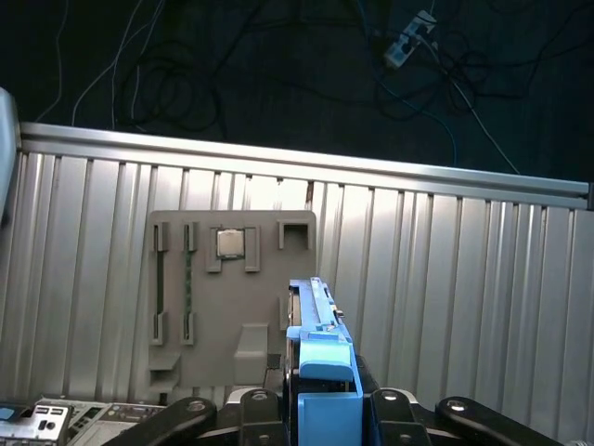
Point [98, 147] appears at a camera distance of 18.2 in.
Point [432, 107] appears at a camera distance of 53.2 in.
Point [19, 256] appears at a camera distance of 17.7 in.
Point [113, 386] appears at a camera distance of 17.9 in.
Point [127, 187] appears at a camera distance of 18.2 in.
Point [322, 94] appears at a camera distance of 52.3 in.
